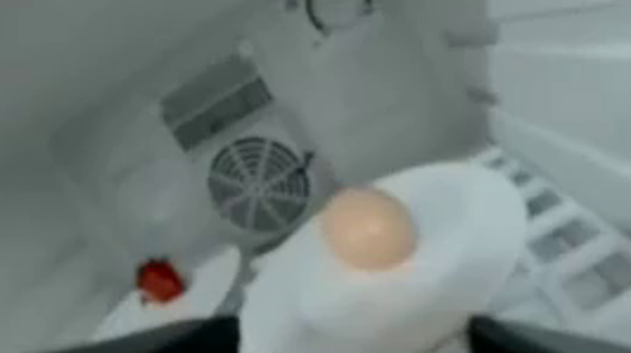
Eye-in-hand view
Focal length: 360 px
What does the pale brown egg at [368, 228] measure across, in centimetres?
4.2 cm, roughly.
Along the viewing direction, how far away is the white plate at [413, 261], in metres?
Approximately 0.171 m.
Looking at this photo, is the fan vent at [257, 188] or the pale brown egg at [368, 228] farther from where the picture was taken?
The fan vent lies farther out.
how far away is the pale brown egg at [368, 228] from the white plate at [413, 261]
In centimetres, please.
Roughly 3.4 cm.
